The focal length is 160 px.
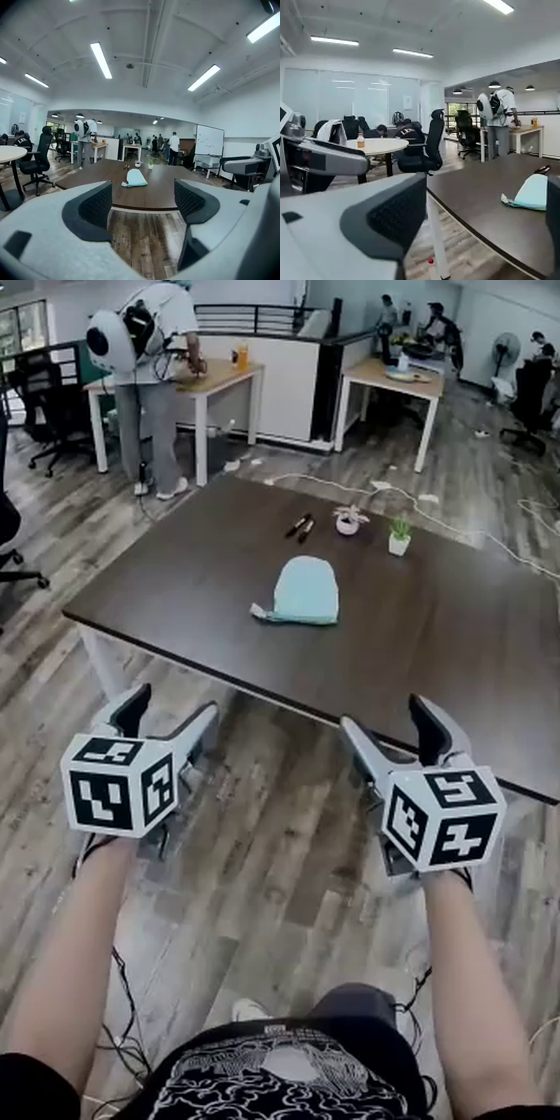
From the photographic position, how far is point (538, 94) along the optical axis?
14.090 ft

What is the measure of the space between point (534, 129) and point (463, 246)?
2275 mm

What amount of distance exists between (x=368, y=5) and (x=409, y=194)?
4664mm

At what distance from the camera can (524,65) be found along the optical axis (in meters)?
2.647

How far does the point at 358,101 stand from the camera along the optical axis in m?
5.103

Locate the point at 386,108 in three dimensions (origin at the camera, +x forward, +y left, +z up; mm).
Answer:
(5340, 1110, 980)

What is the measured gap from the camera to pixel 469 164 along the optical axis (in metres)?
3.249

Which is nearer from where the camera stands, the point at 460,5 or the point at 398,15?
the point at 460,5

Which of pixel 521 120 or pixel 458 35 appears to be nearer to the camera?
pixel 521 120

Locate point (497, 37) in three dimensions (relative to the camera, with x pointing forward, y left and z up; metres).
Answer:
(3.193, -1.871, 2.670)

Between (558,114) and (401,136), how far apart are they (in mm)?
3163

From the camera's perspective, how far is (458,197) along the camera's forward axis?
668 mm

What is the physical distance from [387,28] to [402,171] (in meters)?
4.048

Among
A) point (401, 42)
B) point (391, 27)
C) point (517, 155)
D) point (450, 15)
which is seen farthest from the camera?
point (401, 42)

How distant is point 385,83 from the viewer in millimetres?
5248

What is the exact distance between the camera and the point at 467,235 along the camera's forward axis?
1362 mm

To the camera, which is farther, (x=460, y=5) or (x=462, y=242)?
(x=460, y=5)

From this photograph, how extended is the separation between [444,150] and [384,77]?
3.069m

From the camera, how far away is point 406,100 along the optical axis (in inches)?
215.24

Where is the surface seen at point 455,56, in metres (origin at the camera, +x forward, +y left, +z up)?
(4.952, -1.098, 2.861)

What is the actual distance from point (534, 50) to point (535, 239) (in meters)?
3.565

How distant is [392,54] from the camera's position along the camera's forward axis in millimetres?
5110

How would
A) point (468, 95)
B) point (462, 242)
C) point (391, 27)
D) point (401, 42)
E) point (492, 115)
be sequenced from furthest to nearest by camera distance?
point (468, 95) → point (401, 42) → point (391, 27) → point (492, 115) → point (462, 242)
